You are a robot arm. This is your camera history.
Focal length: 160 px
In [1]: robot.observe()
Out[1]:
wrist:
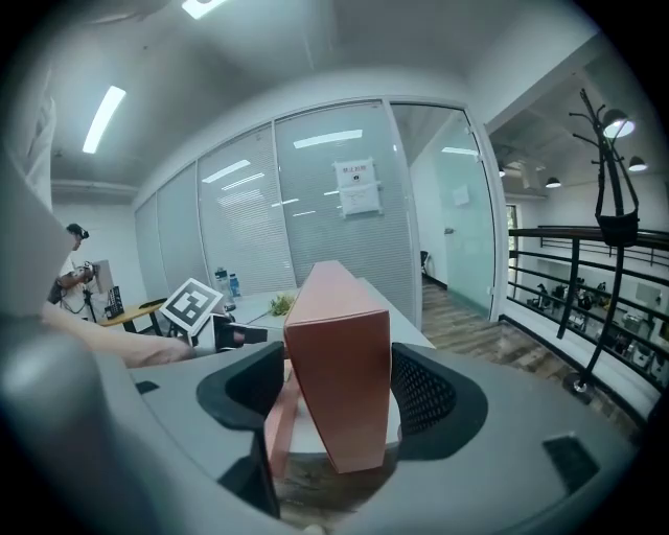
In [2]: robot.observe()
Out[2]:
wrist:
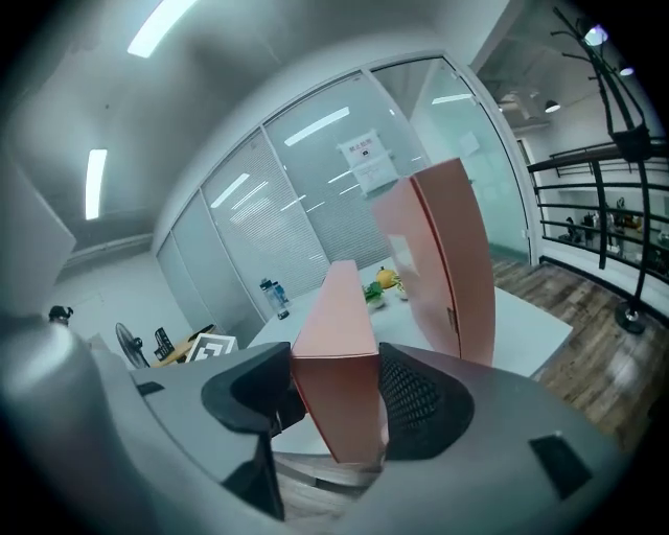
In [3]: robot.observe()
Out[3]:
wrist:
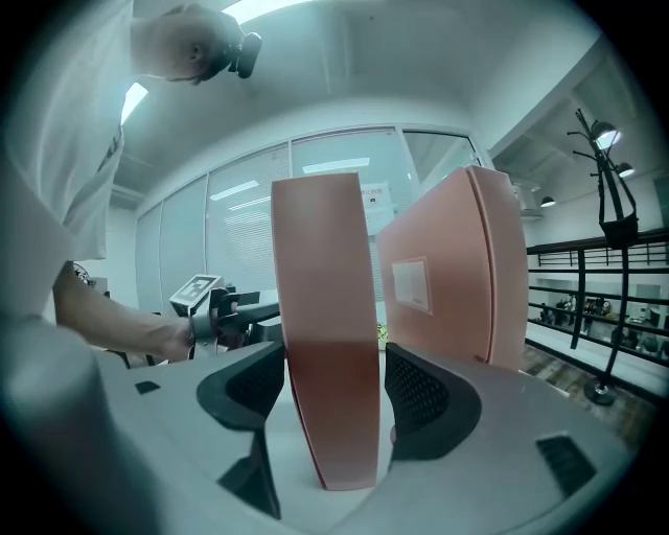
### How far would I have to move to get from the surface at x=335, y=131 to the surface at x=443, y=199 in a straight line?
1.73 m.

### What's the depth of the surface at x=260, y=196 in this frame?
1.39 m.

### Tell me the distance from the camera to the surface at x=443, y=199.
0.11 m.

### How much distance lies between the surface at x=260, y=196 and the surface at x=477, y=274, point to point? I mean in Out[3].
1.68 m.

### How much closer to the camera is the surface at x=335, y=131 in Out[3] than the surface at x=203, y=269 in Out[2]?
0.59 m.

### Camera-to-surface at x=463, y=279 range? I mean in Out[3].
0.10 m.

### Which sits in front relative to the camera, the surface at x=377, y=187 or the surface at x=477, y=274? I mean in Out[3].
The surface at x=477, y=274.

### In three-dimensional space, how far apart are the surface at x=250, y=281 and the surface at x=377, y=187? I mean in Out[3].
1.44 m.

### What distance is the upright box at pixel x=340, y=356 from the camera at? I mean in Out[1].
0.08 m.

